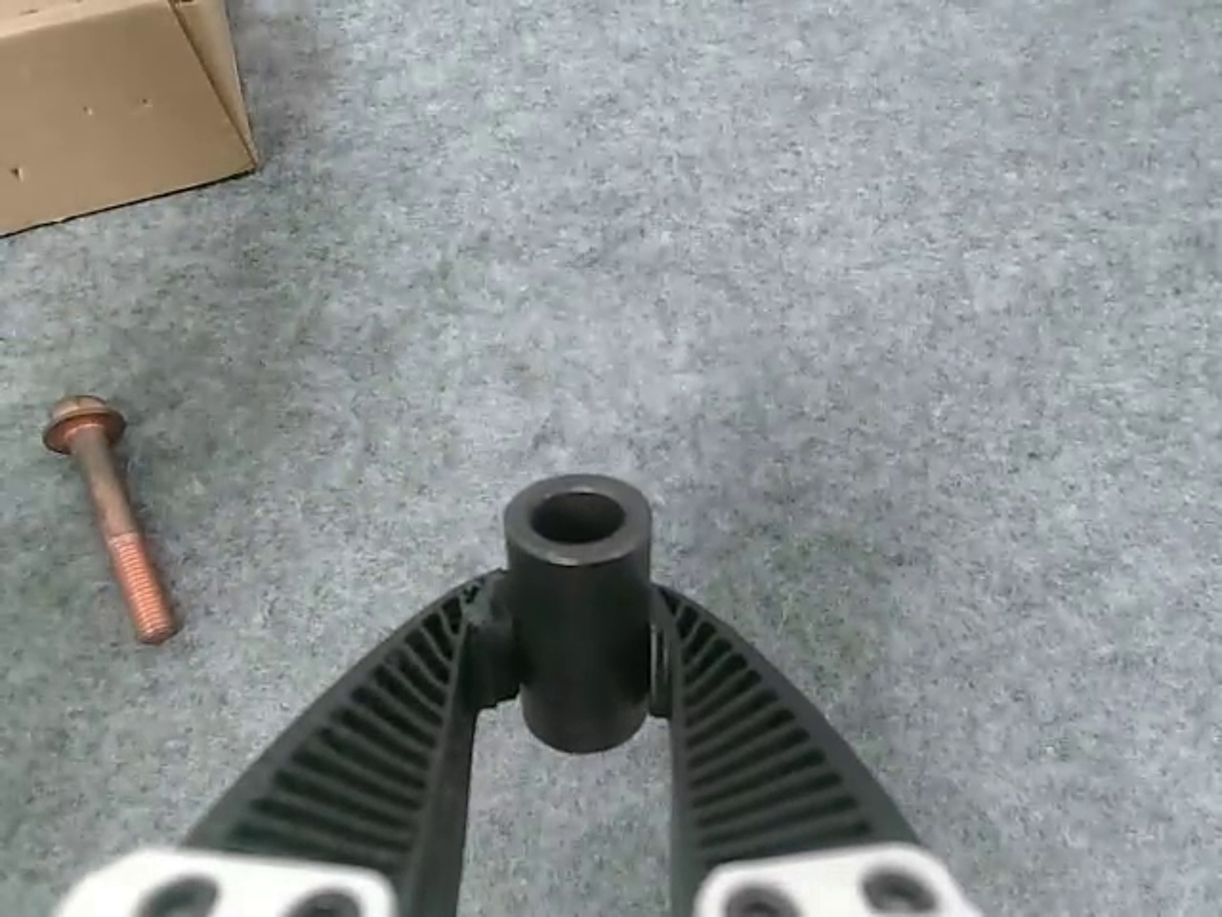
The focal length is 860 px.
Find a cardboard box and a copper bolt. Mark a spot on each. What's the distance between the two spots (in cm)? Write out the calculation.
Cardboard box: at (121, 90), depth ≈ 25.5 cm
Copper bolt: at (83, 430), depth ≈ 24.3 cm
Offset in the image plane ≈ 10.1 cm
Depth offset = 25.5 − 24.3 = 1.2 cm
Distance = √(offset in the image plane² + depth offset²) = √(10.1² + 1.2²) = 10.2 cm
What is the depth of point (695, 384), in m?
0.267
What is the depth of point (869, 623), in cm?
23.6
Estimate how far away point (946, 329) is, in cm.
27.7
